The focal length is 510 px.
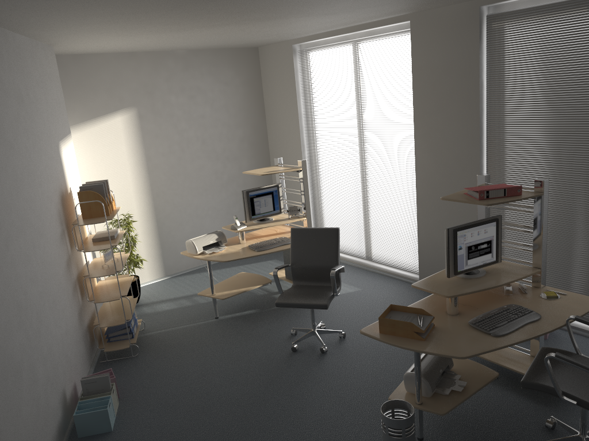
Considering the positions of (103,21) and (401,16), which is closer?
(103,21)

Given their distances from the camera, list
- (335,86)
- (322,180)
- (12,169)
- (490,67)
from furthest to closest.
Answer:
(322,180) > (335,86) > (490,67) > (12,169)

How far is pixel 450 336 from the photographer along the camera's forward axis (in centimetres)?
328

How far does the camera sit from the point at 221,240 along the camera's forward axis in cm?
568

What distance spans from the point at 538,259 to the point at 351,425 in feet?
6.08

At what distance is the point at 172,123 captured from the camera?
6784mm

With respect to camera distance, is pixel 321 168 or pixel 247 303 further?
pixel 321 168

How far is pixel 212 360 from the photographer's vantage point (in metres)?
4.74

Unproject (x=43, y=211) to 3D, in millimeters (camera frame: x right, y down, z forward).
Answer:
(-1994, -71, 4051)

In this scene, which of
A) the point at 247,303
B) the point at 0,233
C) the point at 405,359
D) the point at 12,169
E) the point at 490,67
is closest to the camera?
the point at 0,233

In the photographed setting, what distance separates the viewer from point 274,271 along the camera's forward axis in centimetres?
466

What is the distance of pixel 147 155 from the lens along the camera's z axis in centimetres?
664

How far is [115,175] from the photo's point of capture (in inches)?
253

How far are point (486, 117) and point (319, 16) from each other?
1.86 meters

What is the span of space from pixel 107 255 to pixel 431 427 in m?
3.28

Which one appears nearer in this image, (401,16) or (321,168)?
(401,16)

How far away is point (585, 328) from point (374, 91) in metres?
3.30

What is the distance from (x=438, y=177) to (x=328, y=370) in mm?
2381

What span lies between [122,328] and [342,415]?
7.94 feet

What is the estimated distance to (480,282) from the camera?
3.69 meters

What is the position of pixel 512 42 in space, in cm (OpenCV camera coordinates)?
(194, -158, 454)

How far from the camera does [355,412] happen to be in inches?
149

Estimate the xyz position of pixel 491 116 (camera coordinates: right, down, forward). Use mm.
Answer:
(1876, -994, 4857)
